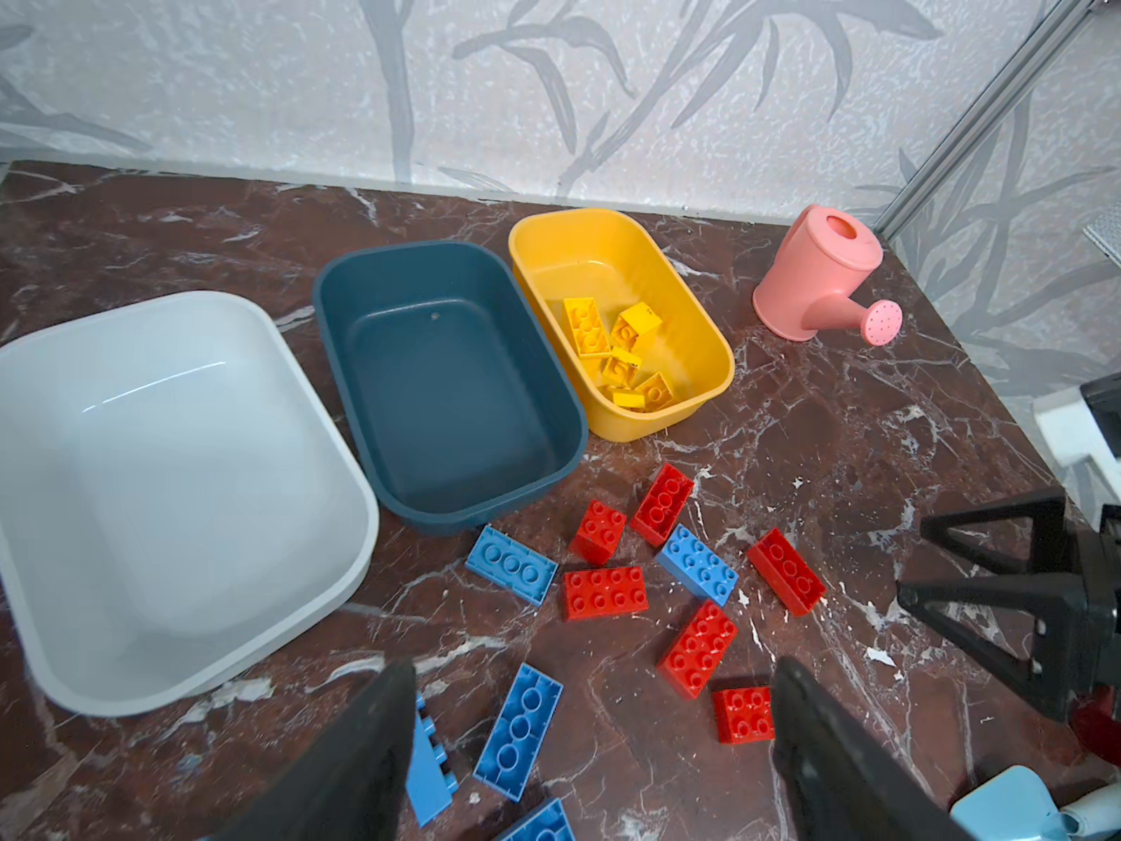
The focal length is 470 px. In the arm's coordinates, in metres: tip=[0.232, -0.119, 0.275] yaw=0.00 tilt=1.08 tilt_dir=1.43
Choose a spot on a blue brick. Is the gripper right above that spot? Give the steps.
Blue brick: at (504, 766)
Where the gripper would land: (481, 739)
Gap right in the picture ≈ 0.015 m
Gap up in the picture ≈ -0.014 m
Picture right, in the arm's axes = (cos(yaw), sin(yaw)) = (cos(0.00), sin(0.00)) = (1.000, 0.000)
Picture up, in the arm's axes = (-sin(yaw), cos(yaw)) = (0.000, 1.000)
Move = gap right * picture right + gap up * picture up = 0.015 * (1.000, 0.000) + (-0.014) * (0.000, 1.000) = (0.015, -0.014) m
New position = tip + move = (0.232, -0.119) + (0.015, -0.014) = (0.247, -0.133) m
Distance to move = sqrt(0.015^2 + (-0.014)^2) = 0.021 m
Lined up (within 0.02 m)? 0.021 >= 0.02, so no
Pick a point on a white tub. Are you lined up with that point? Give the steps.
White tub: at (177, 503)
Where the gripper would land: (481, 739)
Gap right in the picture ≈ -0.224 m
Gap up in the picture ≈ 0.129 m
Picture right, in the arm's axes = (cos(yaw), sin(yaw)) = (cos(0.00), sin(0.00)) = (1.000, 0.000)
Picture up, in the arm's axes = (-sin(yaw), cos(yaw)) = (0.000, 1.000)
Move = gap right * picture right + gap up * picture up = -0.224 * (1.000, 0.000) + 0.129 * (0.000, 1.000) = (-0.224, 0.129) m
New position = tip + move = (0.232, -0.119) + (-0.224, 0.129) = (0.008, 0.010) m
Distance to move = sqrt((-0.224)^2 + 0.129^2) = 0.258 m
Lined up (within 0.02 m)? 0.258 >= 0.02, so no
